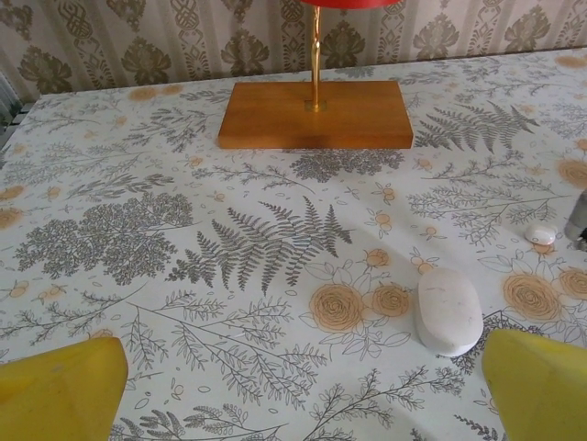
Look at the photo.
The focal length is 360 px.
which is smaller irl, the white oval case at (449, 310) or the white earbud
[A] the white earbud
[B] the white oval case
[A] the white earbud

The white oval case at (449, 310) is where the white earbud has to end up. Which way does it move, left or right?
[A] left
[B] right
[A] left

Direction in the image for moving the white oval case at (449, 310) to the white earbud? Pick up or down.
[A] down
[B] up
[B] up

